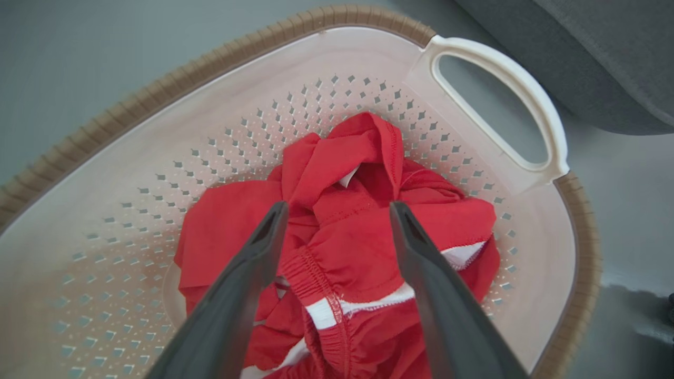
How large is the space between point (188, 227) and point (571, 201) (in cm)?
26.5

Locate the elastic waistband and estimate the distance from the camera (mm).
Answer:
(316, 279), 148 mm

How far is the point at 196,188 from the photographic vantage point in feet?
0.647

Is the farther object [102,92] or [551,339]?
[102,92]

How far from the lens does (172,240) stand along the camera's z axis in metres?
0.208

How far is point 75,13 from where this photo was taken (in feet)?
0.859

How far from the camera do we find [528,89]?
5.58 inches

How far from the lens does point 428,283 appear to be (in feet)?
0.271

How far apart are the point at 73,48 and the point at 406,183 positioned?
37.4 centimetres

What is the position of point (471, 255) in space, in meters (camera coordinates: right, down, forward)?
(0.097, 0.039, 0.186)

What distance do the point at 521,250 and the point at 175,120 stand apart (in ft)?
0.775

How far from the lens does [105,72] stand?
0.839ft

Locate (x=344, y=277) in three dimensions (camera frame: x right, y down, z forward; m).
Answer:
(0.003, 0.044, 0.149)

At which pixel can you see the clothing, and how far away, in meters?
[347, 247], 0.155 meters

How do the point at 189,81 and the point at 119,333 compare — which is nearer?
the point at 189,81

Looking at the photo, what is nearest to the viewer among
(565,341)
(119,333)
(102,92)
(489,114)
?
(565,341)

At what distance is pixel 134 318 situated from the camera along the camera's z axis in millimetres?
174

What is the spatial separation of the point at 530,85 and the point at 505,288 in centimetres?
12.9

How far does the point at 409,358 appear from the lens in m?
0.170
